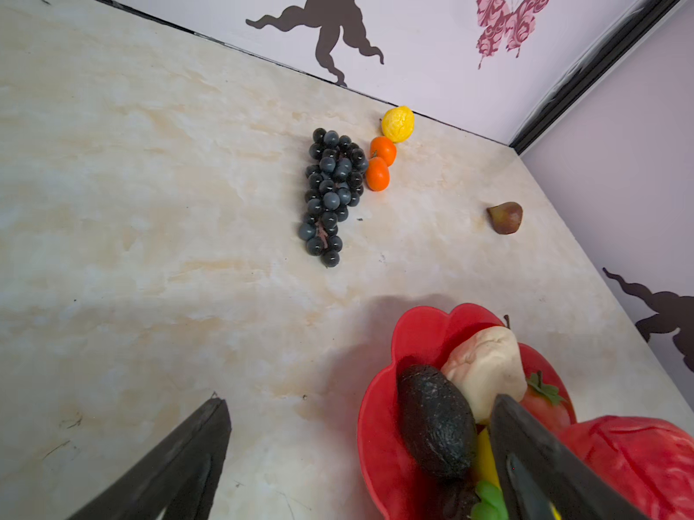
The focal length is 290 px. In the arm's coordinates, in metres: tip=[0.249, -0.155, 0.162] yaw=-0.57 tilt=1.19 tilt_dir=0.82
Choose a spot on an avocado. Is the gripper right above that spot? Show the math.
Avocado: pixel (437, 426)
Spot straight below the gripper: (262, 462)
Gap right in the image ≈ 0.116 m
Gap up in the image ≈ 0.022 m
Image right, in the arm's axes = (cos(yaw), sin(yaw)) = (cos(-0.57), sin(-0.57)) = (0.842, -0.540)
Image up, in the arm's axes = (-sin(yaw), cos(yaw)) = (0.540, 0.842)
Move = gap right × image right + gap up × image up = 0.116 × (0.842, -0.540) + 0.022 × (0.540, 0.842) = (0.110, -0.044) m
New position = tip + move = (0.249, -0.155) + (0.110, -0.044) = (0.359, -0.199) m
Length of the move = √(0.110² + (-0.044)²) = 0.118 m
Lined up (within 0.02 m)? 0.118 ≥ 0.02, so no
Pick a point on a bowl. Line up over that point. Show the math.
Bowl: pixel (428, 332)
Spot straight below the gripper: (262, 462)
Gap right in the image ≈ 0.131 m
Gap up in the image ≈ 0.100 m
Image right, in the arm's axes = (cos(yaw), sin(yaw)) = (cos(-0.57), sin(-0.57)) = (0.842, -0.540)
Image up, in the arm's axes = (-sin(yaw), cos(yaw)) = (0.540, 0.842)
Move = gap right × image right + gap up × image up = 0.131 × (0.842, -0.540) + 0.100 × (0.540, 0.842) = (0.164, 0.013) m
New position = tip + move = (0.249, -0.155) + (0.164, 0.013) = (0.413, -0.142) m
Length of the move = √(0.164² + 0.013²) = 0.165 m
Lined up before moving (within 0.02 m)? 0.165 ≥ 0.02, so no
